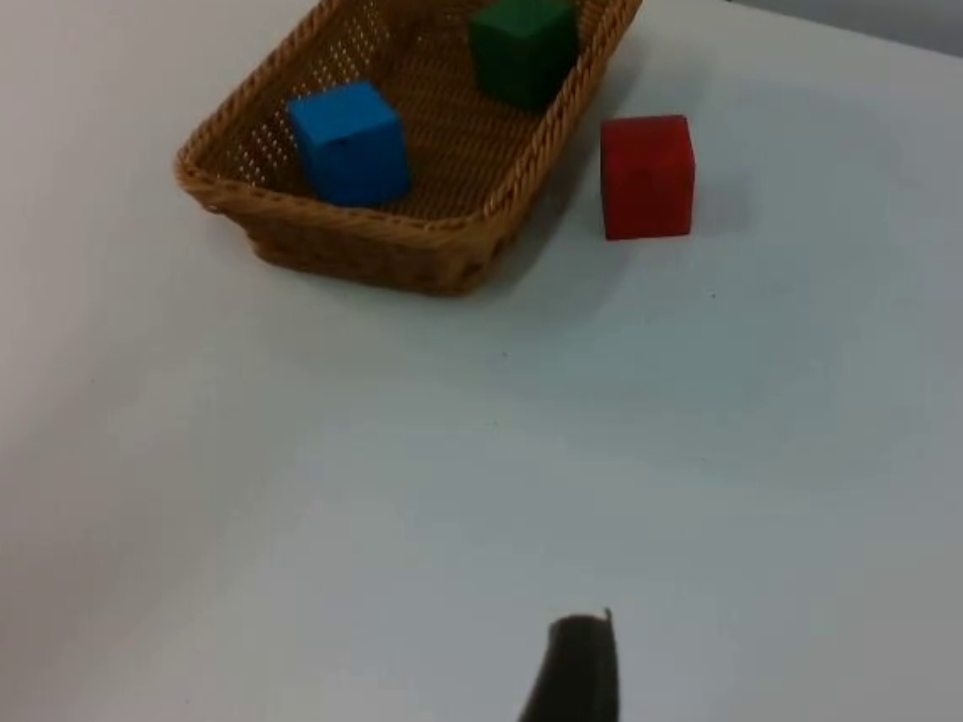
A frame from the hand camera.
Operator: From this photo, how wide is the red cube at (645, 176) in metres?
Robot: Something like 0.050 metres.
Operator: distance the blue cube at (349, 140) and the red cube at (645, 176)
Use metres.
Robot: About 0.163 metres apart.
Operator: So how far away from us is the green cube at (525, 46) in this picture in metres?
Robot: The green cube at (525, 46) sits about 0.625 metres away.
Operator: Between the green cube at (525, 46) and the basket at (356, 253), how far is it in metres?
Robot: roughly 0.181 metres
